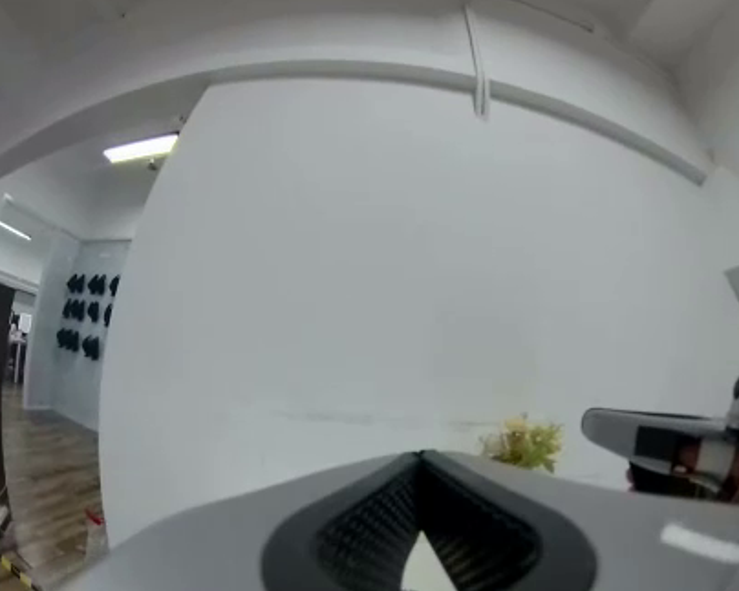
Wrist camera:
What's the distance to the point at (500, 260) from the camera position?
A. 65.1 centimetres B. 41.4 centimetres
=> A
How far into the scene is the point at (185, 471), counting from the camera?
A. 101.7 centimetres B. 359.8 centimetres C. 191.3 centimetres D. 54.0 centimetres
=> D
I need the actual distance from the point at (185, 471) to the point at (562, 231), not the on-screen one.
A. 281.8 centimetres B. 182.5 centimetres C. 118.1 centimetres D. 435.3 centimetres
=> C
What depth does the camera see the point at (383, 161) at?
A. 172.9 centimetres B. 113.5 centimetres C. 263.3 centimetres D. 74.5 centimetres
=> D
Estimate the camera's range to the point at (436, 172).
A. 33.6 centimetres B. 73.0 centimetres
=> B
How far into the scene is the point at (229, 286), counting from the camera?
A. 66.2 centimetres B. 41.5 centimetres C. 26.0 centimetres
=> A
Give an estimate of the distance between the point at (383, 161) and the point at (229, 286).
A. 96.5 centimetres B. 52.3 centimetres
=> B
